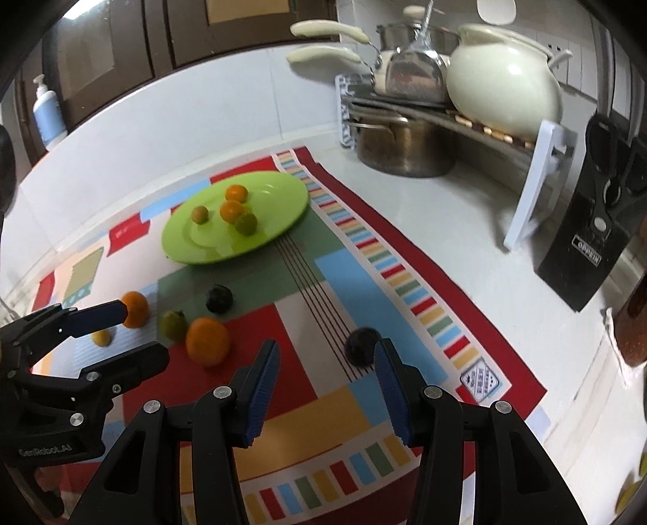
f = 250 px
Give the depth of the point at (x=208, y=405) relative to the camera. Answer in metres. Around 0.067 m.
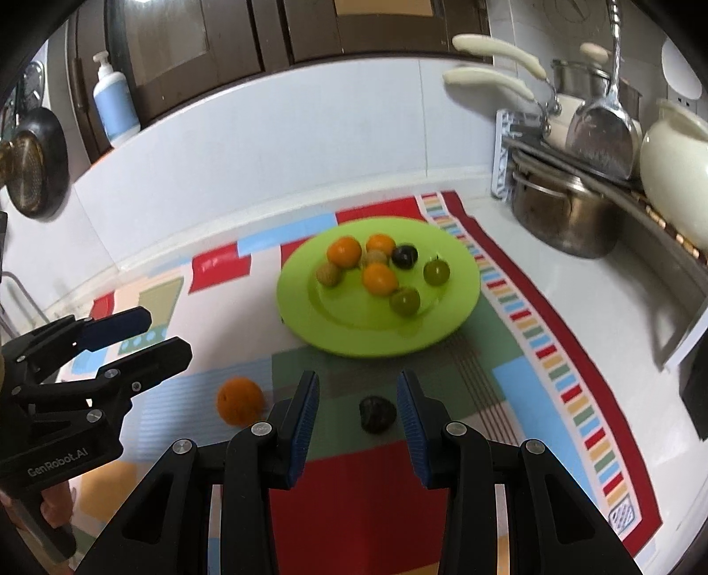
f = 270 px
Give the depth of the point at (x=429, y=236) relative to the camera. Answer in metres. Around 0.322 m.
